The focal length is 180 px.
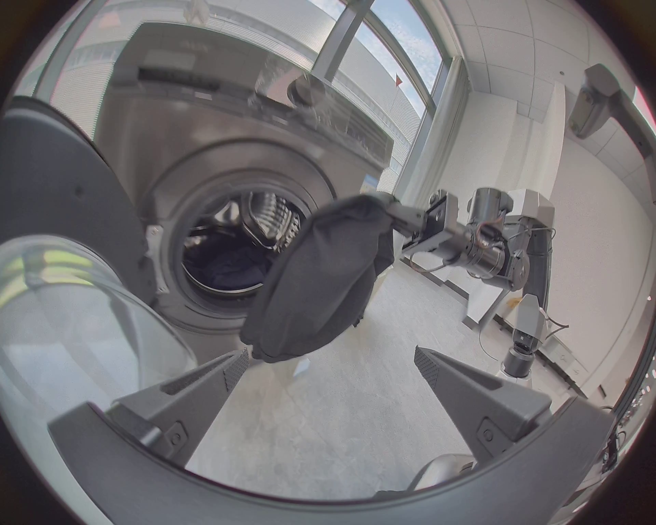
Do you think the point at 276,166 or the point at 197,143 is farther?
the point at 276,166

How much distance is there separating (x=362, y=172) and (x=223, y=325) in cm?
50.4

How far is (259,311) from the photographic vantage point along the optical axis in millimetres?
235

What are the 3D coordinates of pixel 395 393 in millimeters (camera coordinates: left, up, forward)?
(-294, -577, 636)

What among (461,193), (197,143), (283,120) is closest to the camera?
(197,143)

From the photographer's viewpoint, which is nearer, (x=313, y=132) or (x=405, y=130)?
(x=313, y=132)

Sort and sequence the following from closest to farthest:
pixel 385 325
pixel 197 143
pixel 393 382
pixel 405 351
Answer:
1. pixel 197 143
2. pixel 393 382
3. pixel 405 351
4. pixel 385 325

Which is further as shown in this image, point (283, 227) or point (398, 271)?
point (398, 271)

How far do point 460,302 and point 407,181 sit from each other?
1665 millimetres

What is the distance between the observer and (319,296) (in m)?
0.211

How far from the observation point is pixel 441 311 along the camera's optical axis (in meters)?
1.532

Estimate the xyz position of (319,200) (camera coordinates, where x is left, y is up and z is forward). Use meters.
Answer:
(0.018, 0.136, 0.377)

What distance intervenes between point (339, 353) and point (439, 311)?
126.3 cm

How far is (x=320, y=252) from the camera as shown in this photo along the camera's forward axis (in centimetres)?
19.7

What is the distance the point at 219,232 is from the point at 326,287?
0.500m

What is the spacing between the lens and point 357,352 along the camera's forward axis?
80.0cm

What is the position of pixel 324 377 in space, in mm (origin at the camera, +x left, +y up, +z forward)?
(14, -458, 628)

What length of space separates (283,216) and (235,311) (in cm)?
42.5

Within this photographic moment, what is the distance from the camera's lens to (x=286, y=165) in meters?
0.289

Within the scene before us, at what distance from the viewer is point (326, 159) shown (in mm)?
317

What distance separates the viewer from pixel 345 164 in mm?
350

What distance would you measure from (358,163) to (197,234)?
0.523m

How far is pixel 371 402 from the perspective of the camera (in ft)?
1.890
